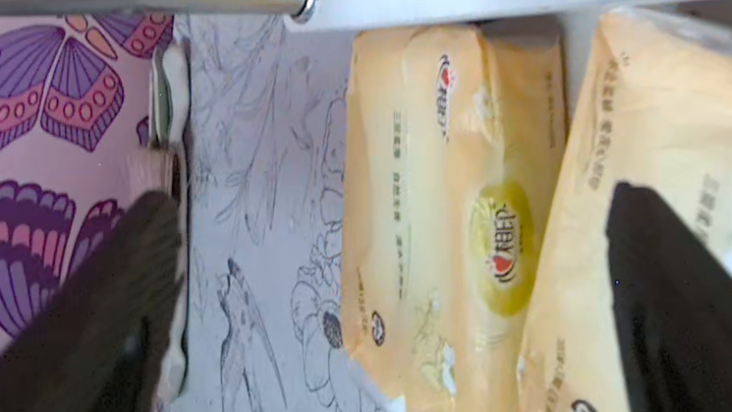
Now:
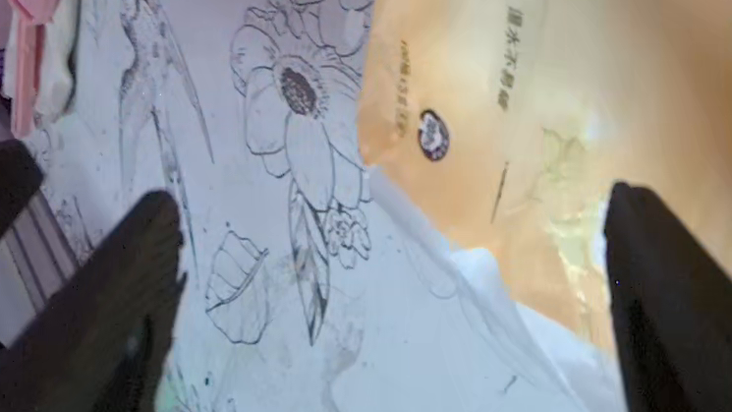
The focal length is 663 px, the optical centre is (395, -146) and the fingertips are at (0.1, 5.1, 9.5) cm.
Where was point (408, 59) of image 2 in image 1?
[361, 280]
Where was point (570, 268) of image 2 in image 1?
[435, 391]
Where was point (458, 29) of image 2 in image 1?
[379, 255]
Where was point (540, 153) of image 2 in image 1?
[415, 323]
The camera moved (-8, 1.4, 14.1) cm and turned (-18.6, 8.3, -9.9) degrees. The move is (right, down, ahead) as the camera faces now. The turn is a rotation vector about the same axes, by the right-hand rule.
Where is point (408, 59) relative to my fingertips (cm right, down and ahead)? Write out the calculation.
Match in image 1: (361, 280)
Lens distortion: small
Corrected for the turn = (361, 280) rotated by (18.6, -8.3, 9.9) degrees = (226, 9)
Parallax in x = 226 - 408 = -182 px
Pixels from centre = 226 - 395 = -169 px
Depth = (focal length · move right - pixels from centre · move ahead) / parallax = (663 · (-8) - (-169) · 14.1) / (-182) = (-5304 - (-2382.9)) / (-182) = -2921.1 / (-182) = 16.1 cm
Right of the camera ≈ 0.3 cm
Down from the camera ≈ 4.6 cm
From the fingertips = (right, down, depth) - fingertips = (0.3, 4.6, 16.1) - (0.1, 5.1, 9.5) = (0.2, -0.5, 6.6) cm
Would closing now pinch that exact spot? no
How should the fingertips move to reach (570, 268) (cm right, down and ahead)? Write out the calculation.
Match in image 1: (435, 391)
Lens distortion: small
Corrected for the turn = (435, 391) rotated by (18.6, -8.3, 9.9) degrees = (279, 96)
Parallax in x = 279 - 570 = -291 px
Pixels from centre = 279 - 395 = -116 px
Depth = (focal length · move right - pixels from centre · move ahead) / parallax = (663 · (-8) - (-116) · 14.1) / (-291) = (-5304 - (-1635.6)) / (-291) = -3668.4 / (-291) = 12.6 cm
Right of the camera ≈ 3.3 cm
Down from the camera ≈ 7.3 cm
From the fingertips = (right, down, depth) - fingertips = (3.3, 7.3, 12.6) - (0.1, 5.1, 9.5) = (3.2, 2.2, 3.1) cm
Would closing now pinch that exact spot? no
